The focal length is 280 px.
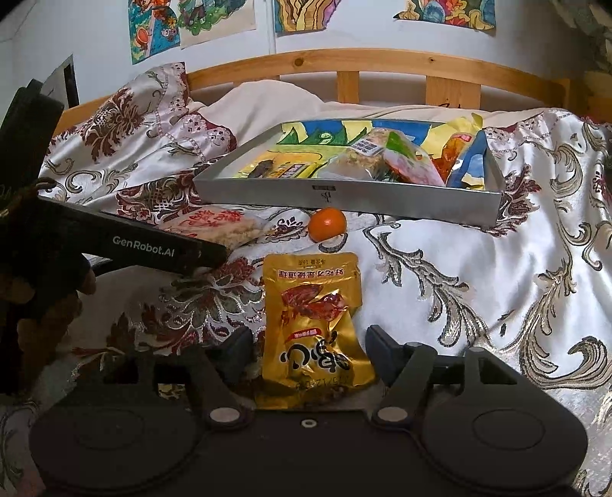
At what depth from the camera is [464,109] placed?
42.4 centimetres

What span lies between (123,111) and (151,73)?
0.466 feet

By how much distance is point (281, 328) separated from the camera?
15.3 cm

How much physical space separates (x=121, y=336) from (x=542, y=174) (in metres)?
0.455

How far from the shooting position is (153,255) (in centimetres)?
13.1

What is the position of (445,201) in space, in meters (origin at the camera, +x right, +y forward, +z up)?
(0.118, 0.226, 0.055)

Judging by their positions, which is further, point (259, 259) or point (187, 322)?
point (259, 259)

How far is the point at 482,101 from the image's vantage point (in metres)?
0.443

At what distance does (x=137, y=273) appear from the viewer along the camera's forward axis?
20.9 centimetres

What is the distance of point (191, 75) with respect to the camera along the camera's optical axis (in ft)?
1.970

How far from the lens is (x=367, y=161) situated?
0.849 ft

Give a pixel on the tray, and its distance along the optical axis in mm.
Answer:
(344,199), 269 mm

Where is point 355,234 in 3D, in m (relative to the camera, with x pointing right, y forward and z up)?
(0.034, 0.212, 0.023)

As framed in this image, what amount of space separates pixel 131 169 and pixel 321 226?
31.6cm

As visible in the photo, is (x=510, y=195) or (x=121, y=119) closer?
(x=510, y=195)

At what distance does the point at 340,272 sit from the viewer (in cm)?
17.7

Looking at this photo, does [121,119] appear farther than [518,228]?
Yes

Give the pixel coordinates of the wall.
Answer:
(220, 56)

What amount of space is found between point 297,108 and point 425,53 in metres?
0.295

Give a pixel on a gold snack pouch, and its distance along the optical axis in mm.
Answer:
[315, 329], 149 mm
